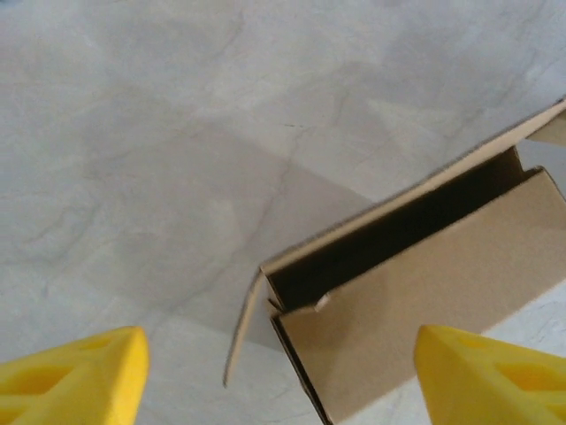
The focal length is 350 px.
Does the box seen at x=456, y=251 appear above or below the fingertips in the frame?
above
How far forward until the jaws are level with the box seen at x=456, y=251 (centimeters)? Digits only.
6.1
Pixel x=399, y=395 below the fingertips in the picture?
yes
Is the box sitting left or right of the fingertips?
right
